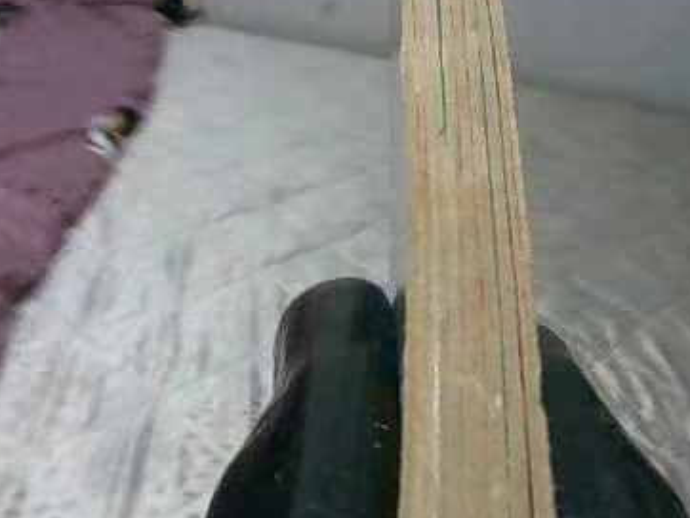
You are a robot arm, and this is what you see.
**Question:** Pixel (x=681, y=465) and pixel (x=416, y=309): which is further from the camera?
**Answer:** pixel (x=681, y=465)

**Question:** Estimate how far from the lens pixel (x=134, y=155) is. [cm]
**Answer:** 90.3cm

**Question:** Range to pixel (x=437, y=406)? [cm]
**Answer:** 6.5cm

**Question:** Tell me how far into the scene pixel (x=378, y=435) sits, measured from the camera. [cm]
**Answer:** 6.6cm

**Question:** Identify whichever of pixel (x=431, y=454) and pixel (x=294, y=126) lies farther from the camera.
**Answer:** pixel (x=294, y=126)

